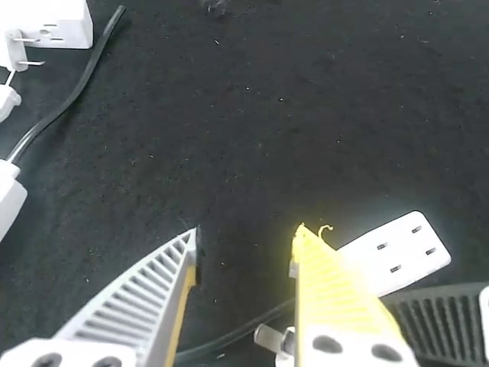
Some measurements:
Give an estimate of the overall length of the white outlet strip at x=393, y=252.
4.2 centimeters

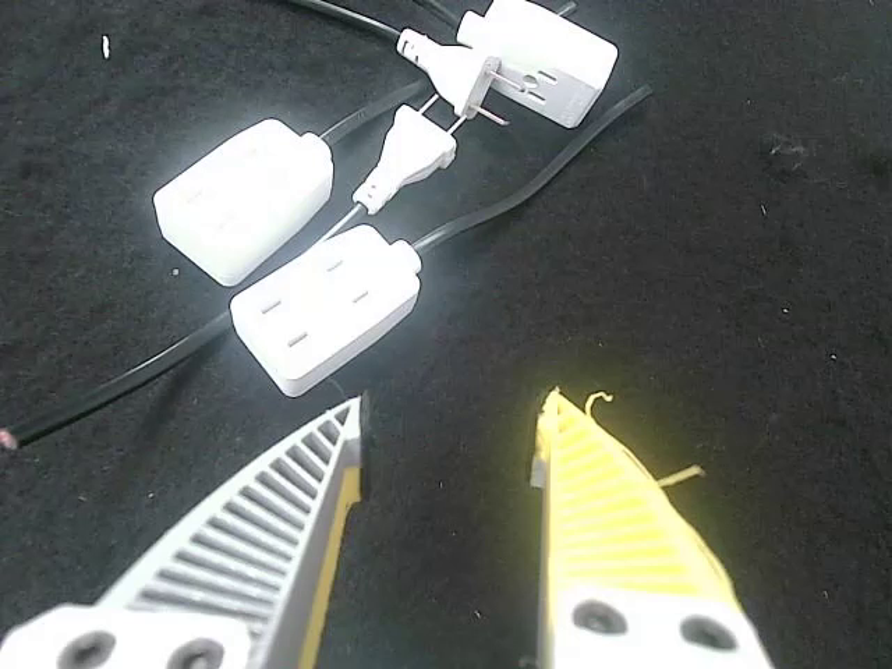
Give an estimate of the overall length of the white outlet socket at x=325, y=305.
5.7 centimeters

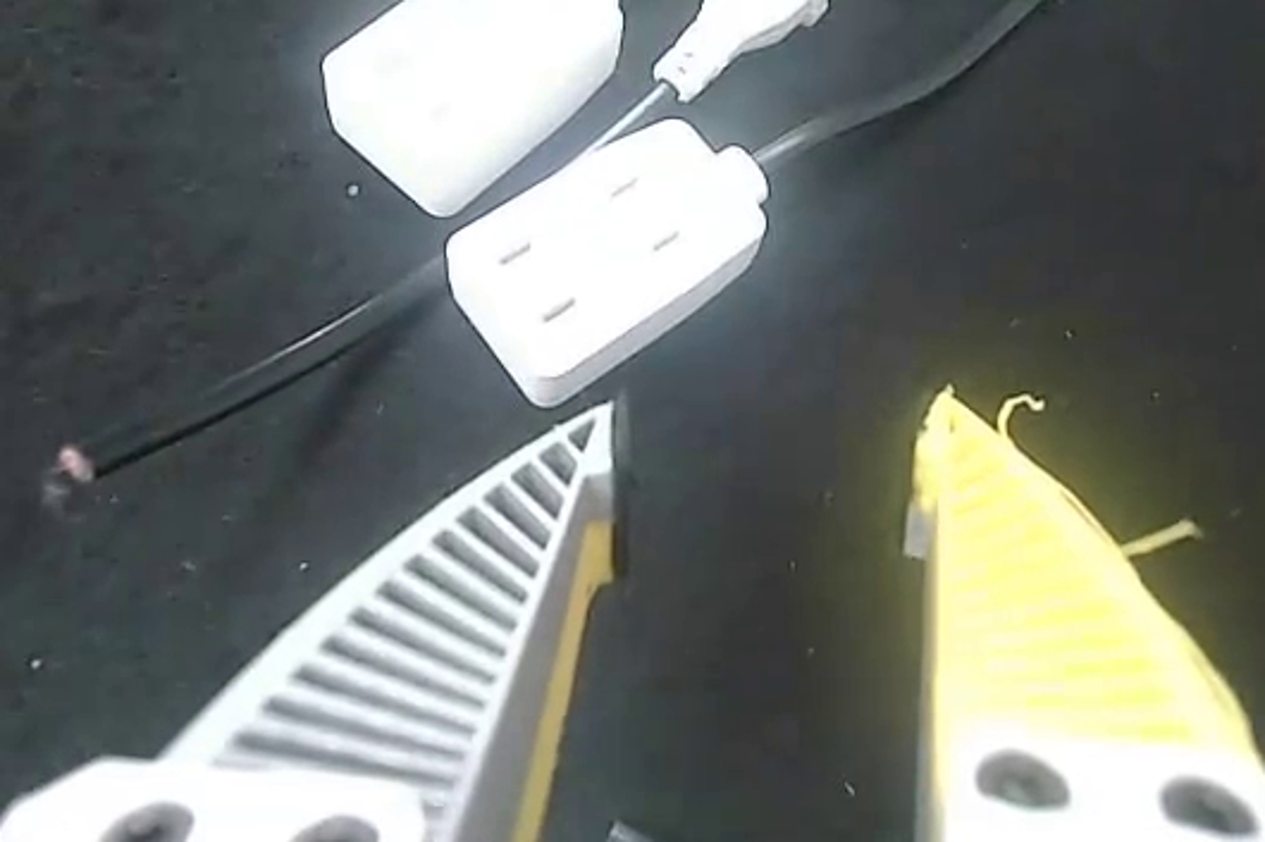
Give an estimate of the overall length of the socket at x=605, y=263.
5.7 centimeters

